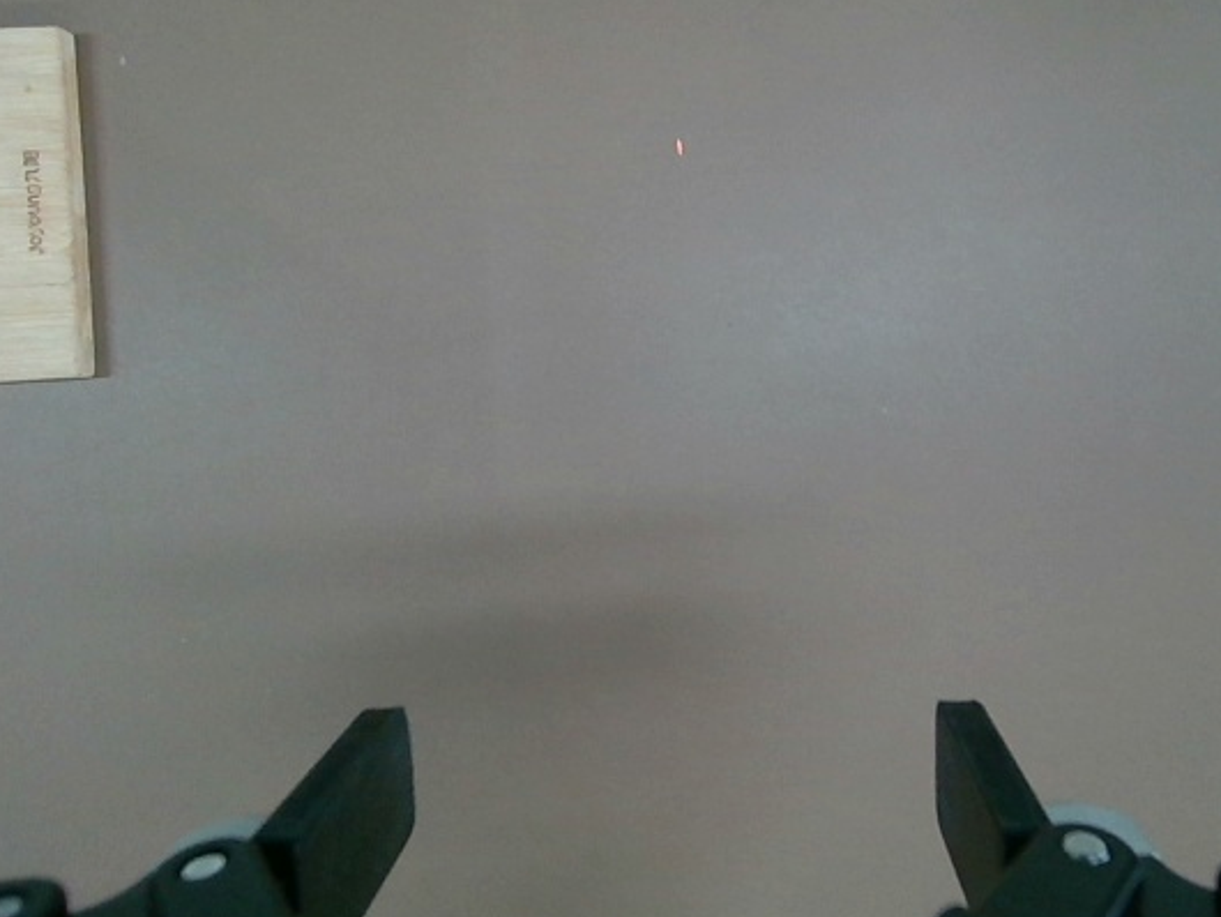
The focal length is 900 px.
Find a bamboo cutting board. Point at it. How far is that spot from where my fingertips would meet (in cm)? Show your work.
Where the fingertips would meet: pixel (675, 719), depth ~ 16.4 cm
Bamboo cutting board: pixel (40, 231), depth ~ 60.7 cm
Forward = object depth - fingertip depth = 60.7 - 16.4 = 44.3 cm
Right of the fingertips ~ -46.6 cm
Down from the fingertips ~ -17.2 cm
Straight-line distance = sqrt(forward**2 + right**2 + down**2) = sqrt(44.3**2 + (-46.6)**2 + (-17.2)**2) = 66.6 cm
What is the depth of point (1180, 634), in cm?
62.4
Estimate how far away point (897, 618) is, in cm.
62.4
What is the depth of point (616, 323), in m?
0.622
